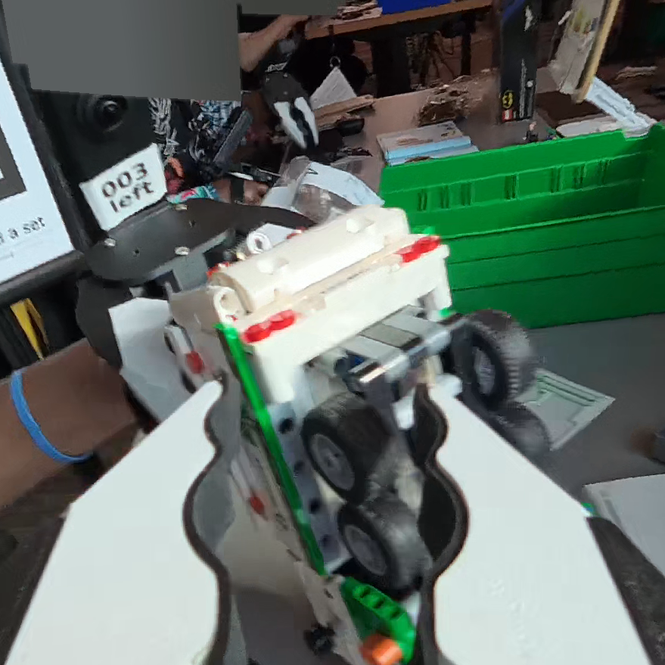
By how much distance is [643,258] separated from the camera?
52.0 cm

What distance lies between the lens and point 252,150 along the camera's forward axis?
1304 mm

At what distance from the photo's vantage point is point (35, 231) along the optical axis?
64.8 centimetres

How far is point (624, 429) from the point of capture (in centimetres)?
42.7

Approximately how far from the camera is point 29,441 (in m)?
0.386

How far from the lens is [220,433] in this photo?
0.380ft

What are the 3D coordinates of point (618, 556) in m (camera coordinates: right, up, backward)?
(0.040, -0.032, -0.081)

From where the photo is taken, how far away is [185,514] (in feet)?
0.294

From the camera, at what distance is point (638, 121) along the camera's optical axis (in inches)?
46.04

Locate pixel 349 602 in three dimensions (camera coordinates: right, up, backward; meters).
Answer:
(0.006, -0.094, -0.196)

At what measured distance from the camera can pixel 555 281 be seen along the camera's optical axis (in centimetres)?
53.5
